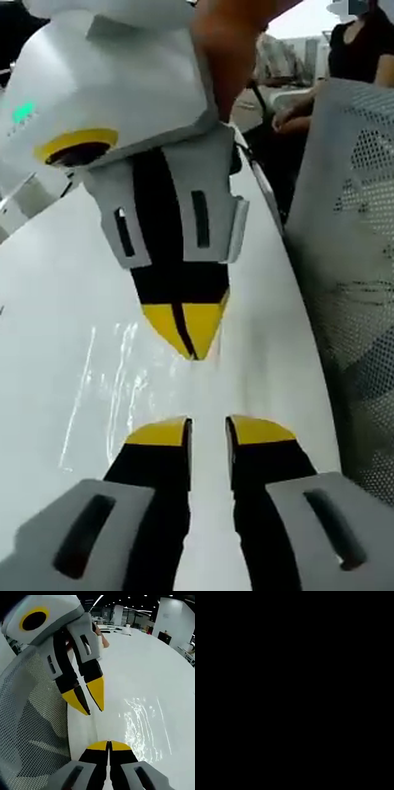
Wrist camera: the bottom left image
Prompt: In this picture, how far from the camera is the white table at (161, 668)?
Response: 32.3 centimetres.

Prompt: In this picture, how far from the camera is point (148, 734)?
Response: 15.2 centimetres.

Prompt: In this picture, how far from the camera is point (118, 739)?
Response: 15.3 centimetres.

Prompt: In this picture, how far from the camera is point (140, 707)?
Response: 19.7 centimetres.

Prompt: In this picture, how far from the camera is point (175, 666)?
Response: 36.8 centimetres.

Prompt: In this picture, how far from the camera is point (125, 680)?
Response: 25.9 centimetres.

